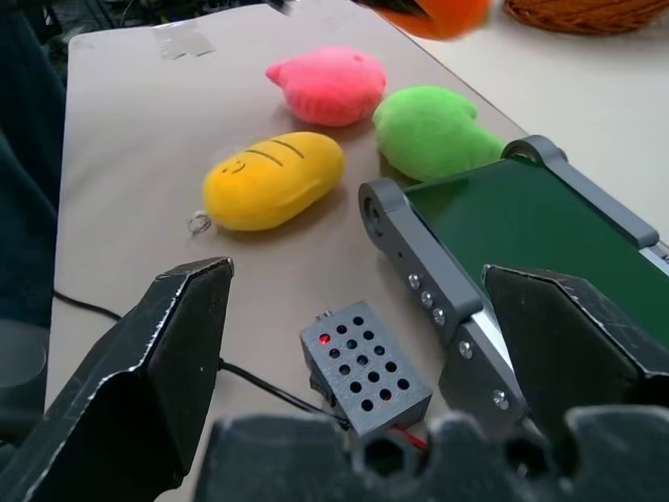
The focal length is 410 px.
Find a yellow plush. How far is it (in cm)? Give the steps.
Location: (274, 180)
Edges: (208, 214), (339, 148)
Size in the image = sqrt((339 - 208)^2 + (214 - 148)^2) = 147 px
Real size ≈ 10.5 cm
Distance from the camera = focal length * real size / size in the image = 410 * 10.5 / 147 = 29.3 cm
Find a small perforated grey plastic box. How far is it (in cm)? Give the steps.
Location: (367, 368)
Edges: (321, 318), (396, 423)
Size in the image = sqrt((396 - 321)^2 + (423 - 318)^2) = 129 px
Real size ≈ 6.2 cm
Distance from the camera = focal length * real size / size in the image = 410 * 6.2 / 129 = 19.7 cm
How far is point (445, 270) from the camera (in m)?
0.186
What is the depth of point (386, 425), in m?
0.183
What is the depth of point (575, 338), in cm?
6.9
